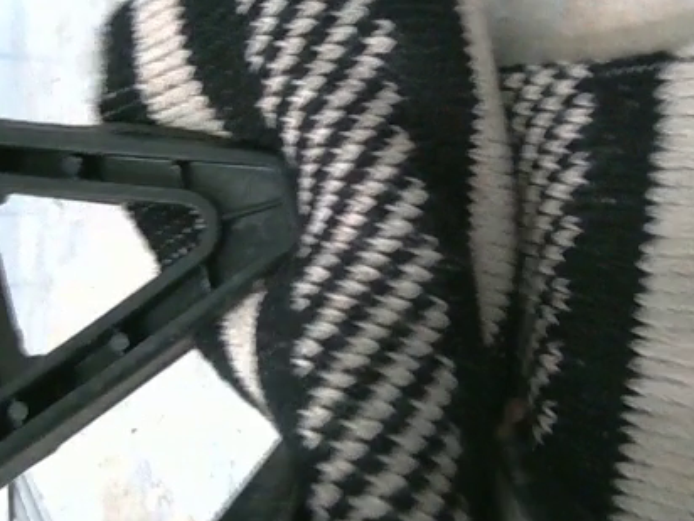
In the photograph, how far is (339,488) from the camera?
0.243 ft

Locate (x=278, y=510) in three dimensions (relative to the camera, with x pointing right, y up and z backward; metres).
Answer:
(-0.007, -0.025, -0.069)

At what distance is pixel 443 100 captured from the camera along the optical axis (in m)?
0.081

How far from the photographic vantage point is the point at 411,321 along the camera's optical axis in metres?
0.074

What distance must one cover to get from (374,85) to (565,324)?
0.127 feet

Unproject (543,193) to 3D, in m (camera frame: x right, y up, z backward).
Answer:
(0.026, 0.009, -0.084)

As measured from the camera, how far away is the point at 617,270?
7.6cm

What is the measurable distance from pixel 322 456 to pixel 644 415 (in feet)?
0.121

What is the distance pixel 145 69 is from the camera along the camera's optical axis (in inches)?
4.01

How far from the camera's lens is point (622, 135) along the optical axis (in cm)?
7.3

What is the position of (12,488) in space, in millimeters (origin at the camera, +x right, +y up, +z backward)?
(-300, -204, -626)

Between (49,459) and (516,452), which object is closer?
(516,452)

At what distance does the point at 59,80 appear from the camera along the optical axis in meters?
0.385

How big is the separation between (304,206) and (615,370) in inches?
1.70

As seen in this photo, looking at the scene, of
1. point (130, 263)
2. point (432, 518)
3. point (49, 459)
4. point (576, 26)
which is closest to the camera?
point (432, 518)

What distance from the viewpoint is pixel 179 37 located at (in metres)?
0.096

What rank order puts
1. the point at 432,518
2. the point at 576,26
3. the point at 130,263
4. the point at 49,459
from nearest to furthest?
the point at 432,518, the point at 576,26, the point at 130,263, the point at 49,459

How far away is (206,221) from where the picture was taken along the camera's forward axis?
0.305 ft

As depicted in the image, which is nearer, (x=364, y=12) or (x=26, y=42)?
(x=364, y=12)

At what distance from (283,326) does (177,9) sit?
1.98 inches

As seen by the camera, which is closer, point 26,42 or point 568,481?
point 568,481
